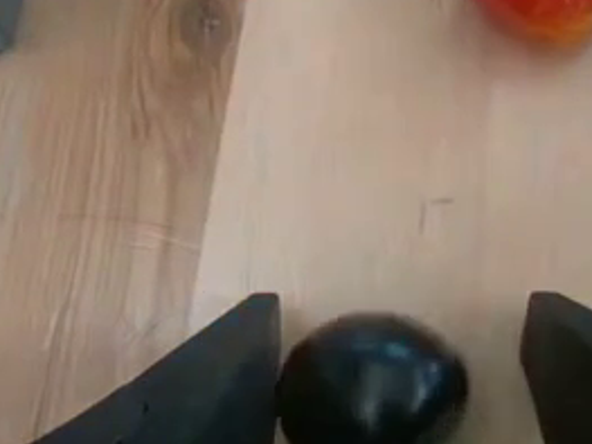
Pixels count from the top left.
[request] Measure the dark cherry at x=370, y=411 to the surface at x=43, y=107, straight line. Use cm.
[reply] 7.7
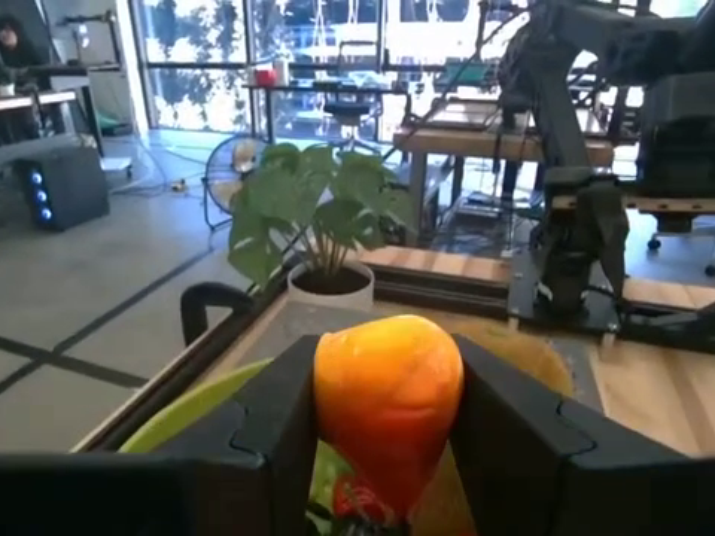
[request] Measure the orange fruit at x=388, y=390 to the surface at x=656, y=104, straight line. Use cm.
[reply] 35.4
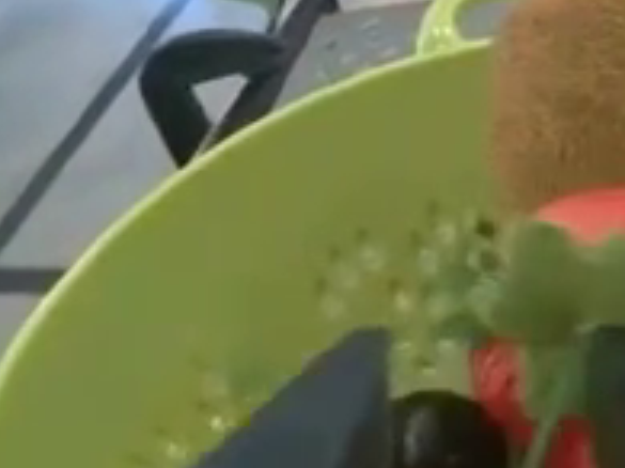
[request] Measure the surface at x=562, y=20 to the surface at x=1, y=177, straight line. Use cm.
[reply] 235.7
